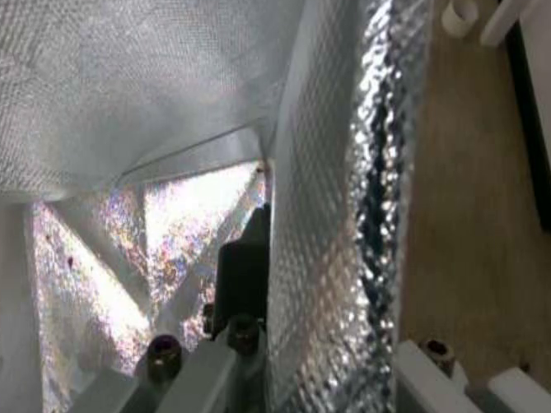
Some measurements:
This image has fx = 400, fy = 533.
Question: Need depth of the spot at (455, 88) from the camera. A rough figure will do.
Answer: Roughly 46 inches from the viewpoint.

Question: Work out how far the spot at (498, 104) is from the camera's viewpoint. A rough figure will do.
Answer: It's about 46 inches away.

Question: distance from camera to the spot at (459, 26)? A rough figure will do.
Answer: Maybe 47 inches.

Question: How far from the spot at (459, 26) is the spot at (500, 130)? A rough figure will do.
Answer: Estimated: 10 inches.

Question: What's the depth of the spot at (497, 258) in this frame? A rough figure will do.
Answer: Depth: 40 inches.

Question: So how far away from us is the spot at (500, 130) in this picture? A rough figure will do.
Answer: It's about 45 inches away.

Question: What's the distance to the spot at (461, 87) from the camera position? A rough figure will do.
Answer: 46 inches.

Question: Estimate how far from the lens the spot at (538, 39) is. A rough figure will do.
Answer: Depth: 45 inches.

